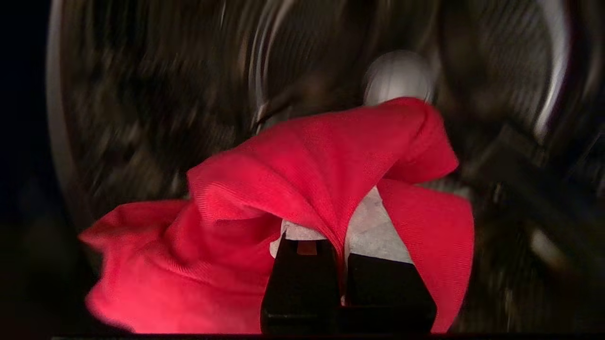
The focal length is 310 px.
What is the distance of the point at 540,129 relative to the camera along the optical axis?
453 mm

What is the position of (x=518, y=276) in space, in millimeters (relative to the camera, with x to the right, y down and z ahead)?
(279, 136, 393)

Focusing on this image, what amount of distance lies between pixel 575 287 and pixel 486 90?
28.6 cm

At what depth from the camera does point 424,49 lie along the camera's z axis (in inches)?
18.22

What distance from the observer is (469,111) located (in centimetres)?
48.1

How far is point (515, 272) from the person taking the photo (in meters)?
0.400

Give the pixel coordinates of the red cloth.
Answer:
(321, 165)

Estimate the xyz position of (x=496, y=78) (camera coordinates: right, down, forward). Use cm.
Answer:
(29.0, -14.2, 45.8)

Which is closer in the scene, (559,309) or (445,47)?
(559,309)

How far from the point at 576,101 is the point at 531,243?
20.3 centimetres

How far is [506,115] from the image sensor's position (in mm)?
471

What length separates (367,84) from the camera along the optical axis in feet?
1.599

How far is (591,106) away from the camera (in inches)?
15.79

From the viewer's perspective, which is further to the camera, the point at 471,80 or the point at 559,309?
the point at 471,80

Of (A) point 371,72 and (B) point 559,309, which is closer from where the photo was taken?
(B) point 559,309

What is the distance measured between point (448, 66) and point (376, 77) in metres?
0.108

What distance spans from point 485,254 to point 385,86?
0.293 m

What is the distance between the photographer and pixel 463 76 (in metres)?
0.465
